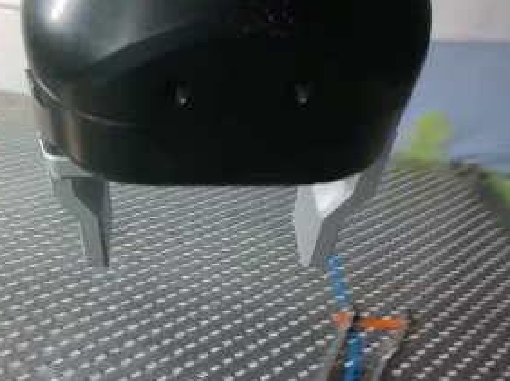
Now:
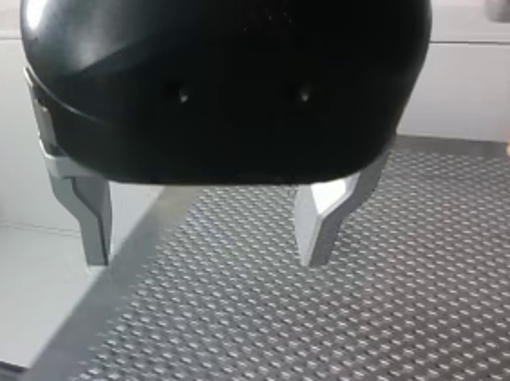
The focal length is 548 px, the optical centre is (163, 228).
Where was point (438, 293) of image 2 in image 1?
[172, 267]
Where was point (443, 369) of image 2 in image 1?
[165, 345]
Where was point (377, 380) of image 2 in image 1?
[92, 361]
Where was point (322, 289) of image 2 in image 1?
[52, 264]
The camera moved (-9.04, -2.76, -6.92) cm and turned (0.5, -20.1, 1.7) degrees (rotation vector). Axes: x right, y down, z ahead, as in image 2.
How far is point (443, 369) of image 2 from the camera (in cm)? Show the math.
Match in image 1: (165, 345)
Lens distortion: small
Without the rotation = (165, 345) rotated by (-0.5, 20.1, -1.7) degrees = (370, 355)
Parallax in x = 370 - 443 = -73 px
Pixels from centre = 370 - 163 = 207 px
Depth = (focal length * move right - pixels from centre * move ahead) / parallax = (548 * (-9.04) - 207 * (-6.92)) / (-73) = (-4953.92 - (-1432.44)) / (-73) = -3521.48 / (-73) = 48.2 cm
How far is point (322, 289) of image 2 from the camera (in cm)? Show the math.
Match in image 1: (52, 264)
Lens distortion: small
Without the rotation = (52, 264) rotated by (-0.5, 20.1, -1.7) degrees = (248, 269)
Parallax in x = 248 - 322 = -74 px
Pixels from centre = 248 - 163 = 85 px
Depth = (focal length * move right - pixels from centre * move ahead) / parallax = (548 * (-9.04) - 85 * (-6.92)) / (-74) = (-4953.92 - (-588.2)) / (-74) = -4365.72 / (-74) = 59.0 cm
